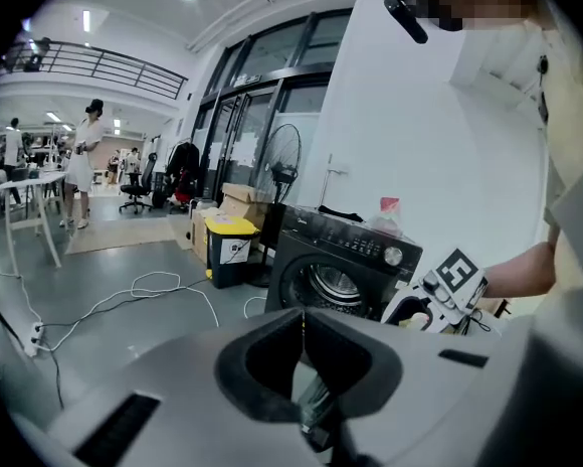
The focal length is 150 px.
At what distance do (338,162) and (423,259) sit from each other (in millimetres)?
1117

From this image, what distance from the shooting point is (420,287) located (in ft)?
0.684

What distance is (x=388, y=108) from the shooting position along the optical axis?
38.10 inches

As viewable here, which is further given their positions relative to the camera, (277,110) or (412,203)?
(277,110)

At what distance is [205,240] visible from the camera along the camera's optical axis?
1398mm

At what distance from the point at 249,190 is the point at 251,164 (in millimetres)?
889

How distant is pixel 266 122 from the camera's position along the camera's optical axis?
196.0 centimetres

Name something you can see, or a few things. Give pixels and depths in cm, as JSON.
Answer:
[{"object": "yellow-lidded bin", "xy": [230, 246], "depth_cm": 114.1}, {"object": "machine", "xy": [341, 266], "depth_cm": 57.9}]

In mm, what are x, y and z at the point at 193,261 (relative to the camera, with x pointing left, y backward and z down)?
(1055, -1478, 292)

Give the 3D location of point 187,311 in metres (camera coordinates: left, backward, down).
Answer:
(0.738, -0.891, 0.542)

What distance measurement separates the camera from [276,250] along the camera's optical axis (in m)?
0.743

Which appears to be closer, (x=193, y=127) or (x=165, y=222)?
(x=165, y=222)

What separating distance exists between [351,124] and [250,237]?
135.7 cm

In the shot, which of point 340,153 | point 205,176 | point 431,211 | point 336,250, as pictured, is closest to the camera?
point 336,250

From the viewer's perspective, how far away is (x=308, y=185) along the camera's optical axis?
1432 millimetres

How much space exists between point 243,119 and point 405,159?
2.630 meters

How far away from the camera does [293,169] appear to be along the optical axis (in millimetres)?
1285

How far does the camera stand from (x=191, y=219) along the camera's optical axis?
169.6cm
